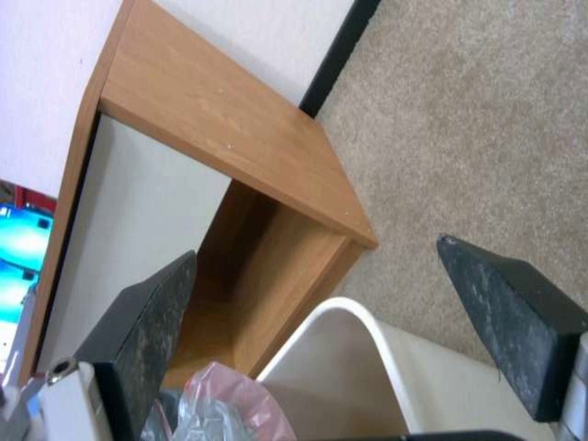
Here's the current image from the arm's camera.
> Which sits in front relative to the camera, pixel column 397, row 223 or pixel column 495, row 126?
pixel column 495, row 126
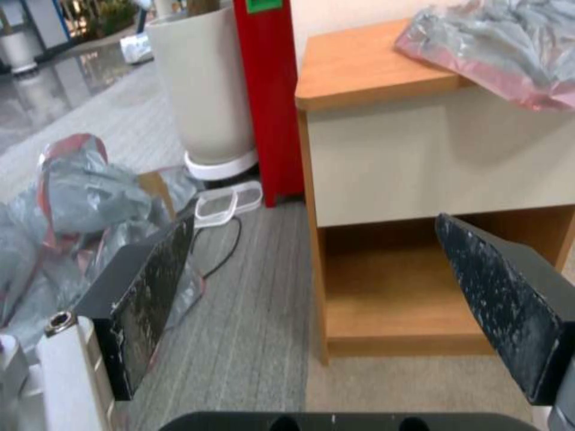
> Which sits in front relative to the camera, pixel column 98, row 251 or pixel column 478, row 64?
pixel column 478, row 64
